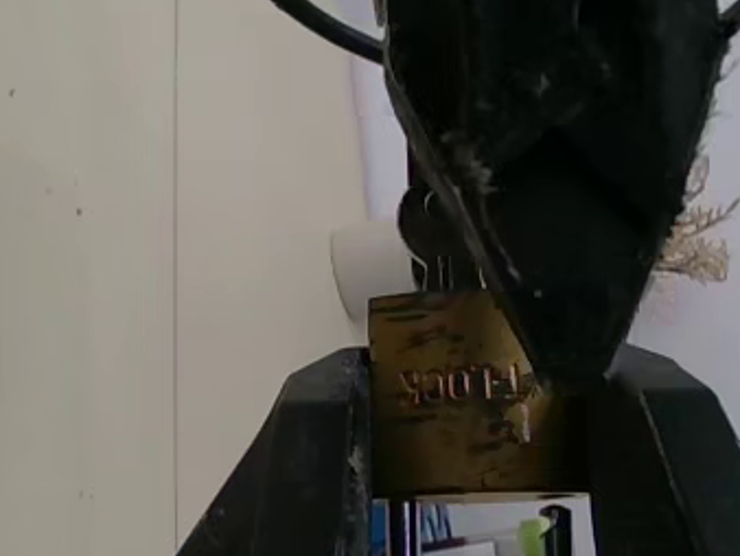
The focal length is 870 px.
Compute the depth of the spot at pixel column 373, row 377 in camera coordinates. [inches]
approximately 3.7 in
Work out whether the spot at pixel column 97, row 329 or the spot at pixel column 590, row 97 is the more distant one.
the spot at pixel column 97, row 329
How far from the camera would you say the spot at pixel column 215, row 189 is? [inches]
approximately 16.8 in
